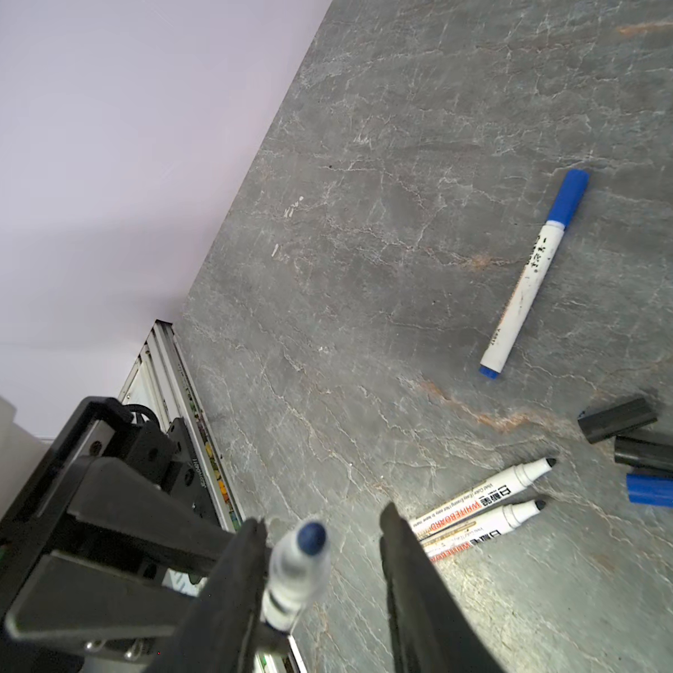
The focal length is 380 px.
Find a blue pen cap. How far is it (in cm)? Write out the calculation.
Position in the image: (573, 185)
Edges: (558, 221), (581, 170)
Apparent span = √((581 − 558)² + (221 − 170)²) = 56 px
Actual span ≈ 3.5 cm
Depth = focal length × actual span / apparent span = 380 × 3.5 / 56 = 23.8 cm
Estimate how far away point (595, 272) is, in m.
0.238
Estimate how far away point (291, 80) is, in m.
0.576
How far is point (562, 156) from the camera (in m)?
0.267
